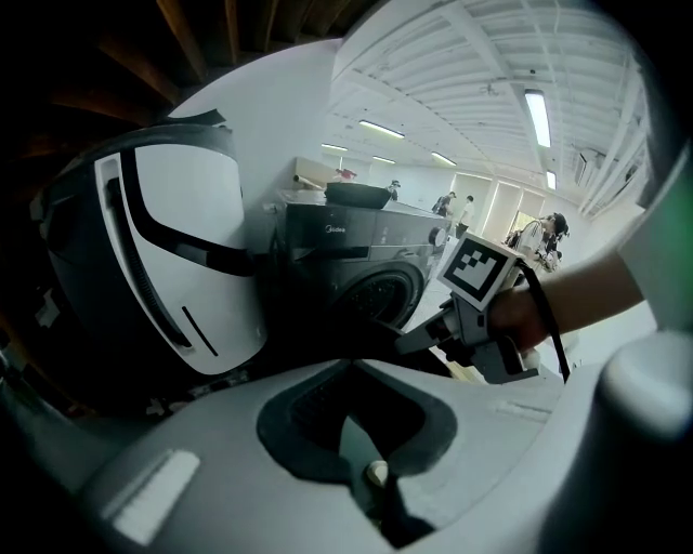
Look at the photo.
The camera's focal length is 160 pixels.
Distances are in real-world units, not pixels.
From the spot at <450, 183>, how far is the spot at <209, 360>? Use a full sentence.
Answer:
A straight line from the spot at <450, 183> to the spot at <209, 360> would be 6.038 metres long.
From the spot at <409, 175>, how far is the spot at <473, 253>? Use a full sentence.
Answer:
A straight line from the spot at <409, 175> to the spot at <473, 253> would be 6.130 metres long.
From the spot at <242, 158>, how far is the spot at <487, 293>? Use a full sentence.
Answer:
A straight line from the spot at <242, 158> to the spot at <487, 293> would be 1.756 metres long.
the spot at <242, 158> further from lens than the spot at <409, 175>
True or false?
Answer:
false
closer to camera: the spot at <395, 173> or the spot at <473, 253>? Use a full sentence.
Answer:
Looking at the spot at <395, 173> and the spot at <473, 253>, the camera sits closer to the spot at <473, 253>.
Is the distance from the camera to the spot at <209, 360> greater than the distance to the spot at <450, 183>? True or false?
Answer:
false
